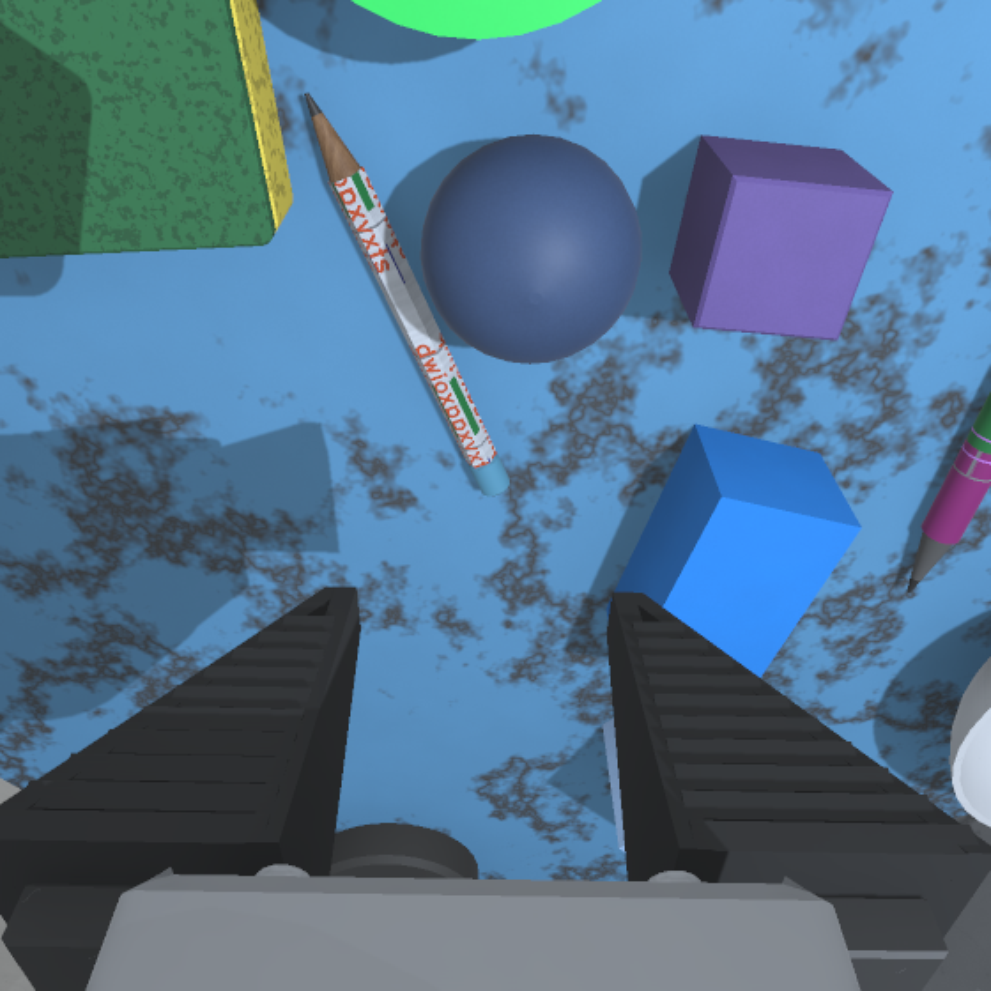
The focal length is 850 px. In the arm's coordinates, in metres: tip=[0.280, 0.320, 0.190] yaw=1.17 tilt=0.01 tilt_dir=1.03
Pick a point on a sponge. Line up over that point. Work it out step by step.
Sponge: pixel (137, 128)
Spot straight below the gripper: (485, 326)
Gap right in the image ~ -0.082 m
Gap up in the image ~ 0.038 m
Image right, in the arm's axes = (cos(yaw), sin(yaw)) = (cos(1.17), sin(1.17)) = (0.390, 0.921)
Image up, in the arm's axes = (-sin(yaw), cos(yaw)) = (-0.921, 0.390)
Move = gap right * image right + gap up * image up = -0.082 * (0.390, 0.921) + 0.038 * (-0.921, 0.390) = (-0.067, -0.061) m
New position = tip + move = (0.280, 0.320) + (-0.067, -0.061) = (0.213, 0.259) m
Length of the move = sqrt((-0.067)**2 + (-0.061)**2) = 0.091 m
Lined up to begin with (within 0.02 m)? 0.091 >= 0.02, so no
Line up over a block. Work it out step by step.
Block: pixel (774, 238)
Spot straight below the gripper: (485, 326)
Gap right in the image ~ 0.070 m
Gap up in the image ~ 0.018 m
Image right, in the arm's axes = (cos(yaw), sin(yaw)) = (cos(1.17), sin(1.17)) = (0.390, 0.921)
Image up, in the arm's axes = (-sin(yaw), cos(yaw)) = (-0.921, 0.390)
Move = gap right * image right + gap up * image up = 0.070 * (0.390, 0.921) + 0.018 * (-0.921, 0.390) = (0.011, 0.071) m
New position = tip + move = (0.280, 0.320) + (0.011, 0.071) = (0.291, 0.391) m
Length of the move = sqrt(0.011**2 + 0.071**2) = 0.072 m
Lined up to begin with (within 0.02 m)? 0.072 >= 0.02, so no
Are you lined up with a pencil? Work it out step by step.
Pencil: pixel (407, 303)
Spot straight below the gripper: (485, 326)
Gap right in the image ~ -0.023 m
Gap up in the image ~ -0.014 m (measured parallel to the ground, though from here the point appears above the landing spot)
Image right, in the arm's axes = (cos(yaw), sin(yaw)) = (cos(1.17), sin(1.17)) = (0.390, 0.921)
Image up, in the arm's axes = (-sin(yaw), cos(yaw)) = (-0.921, 0.390)
Move = gap right * image right + gap up * image up = -0.023 * (0.390, 0.921) + (-0.014) * (-0.921, 0.390) = (0.004, -0.027) m
New position = tip + move = (0.280, 0.320) + (0.004, -0.027) = (0.284, 0.293) m
Length of the move = sqrt(0.004**2 + (-0.027)**2) = 0.027 m
Lined up (within 0.02 m)? 0.027 >= 0.02, so no
